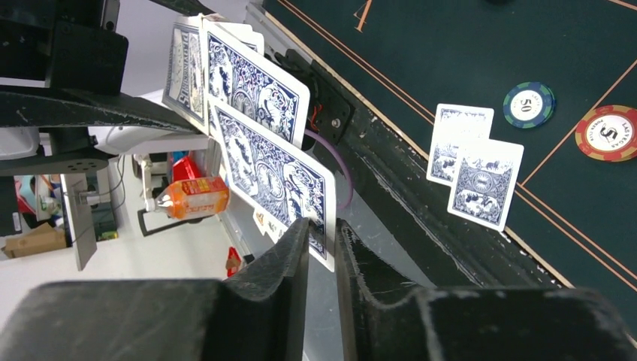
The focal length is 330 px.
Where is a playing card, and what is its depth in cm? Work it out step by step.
Position in the image: (490, 158)
Edges: (473, 221), (493, 140)
Apparent size = √((493 - 473)² + (221 - 140)²) = 83 px
Physical size ≈ 8.7 cm
Depth = focal length × physical size / apparent size = 330 × 8.7 / 83 = 34.6 cm
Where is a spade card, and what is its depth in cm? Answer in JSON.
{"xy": [284, 183], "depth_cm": 14.6}
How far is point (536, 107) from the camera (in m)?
0.281
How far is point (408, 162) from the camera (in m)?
0.406
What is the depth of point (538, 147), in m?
0.290
